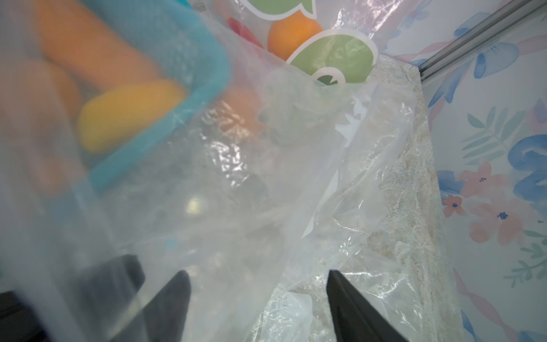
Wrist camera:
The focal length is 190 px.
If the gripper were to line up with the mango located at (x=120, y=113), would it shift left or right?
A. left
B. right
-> A
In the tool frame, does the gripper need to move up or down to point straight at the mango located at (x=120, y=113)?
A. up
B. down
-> A
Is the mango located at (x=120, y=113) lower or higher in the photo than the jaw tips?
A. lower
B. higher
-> B
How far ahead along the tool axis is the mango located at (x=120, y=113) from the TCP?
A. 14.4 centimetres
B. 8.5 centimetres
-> A
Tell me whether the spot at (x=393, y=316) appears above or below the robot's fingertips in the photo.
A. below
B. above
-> A
